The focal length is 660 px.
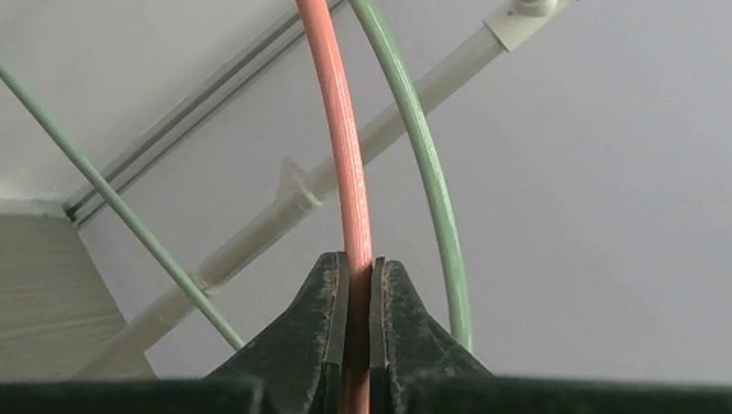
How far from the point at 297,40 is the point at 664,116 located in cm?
43.0

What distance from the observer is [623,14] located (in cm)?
70.5

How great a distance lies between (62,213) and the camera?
2.724 ft

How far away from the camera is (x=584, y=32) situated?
71.5 centimetres

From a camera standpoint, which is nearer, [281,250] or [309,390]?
[309,390]

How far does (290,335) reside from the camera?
0.314 ft

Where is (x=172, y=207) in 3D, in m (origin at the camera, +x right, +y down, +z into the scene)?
(-0.248, 0.000, 0.836)

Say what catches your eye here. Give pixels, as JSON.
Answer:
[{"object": "pink hanger", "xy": [325, 56]}, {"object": "grey-green hanger", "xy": [411, 87]}]

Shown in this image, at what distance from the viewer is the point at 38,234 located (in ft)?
2.487

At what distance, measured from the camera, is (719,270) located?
65.9 cm

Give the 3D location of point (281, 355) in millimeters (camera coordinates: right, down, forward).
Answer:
(-11, 20, 88)

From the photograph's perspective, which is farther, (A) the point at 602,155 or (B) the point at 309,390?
(A) the point at 602,155

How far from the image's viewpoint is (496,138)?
0.731 meters

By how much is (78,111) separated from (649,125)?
61.2 cm

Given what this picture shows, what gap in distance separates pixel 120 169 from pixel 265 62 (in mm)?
235

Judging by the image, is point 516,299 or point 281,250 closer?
point 516,299

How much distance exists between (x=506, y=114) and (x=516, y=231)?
130mm

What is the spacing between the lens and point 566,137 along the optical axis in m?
0.711
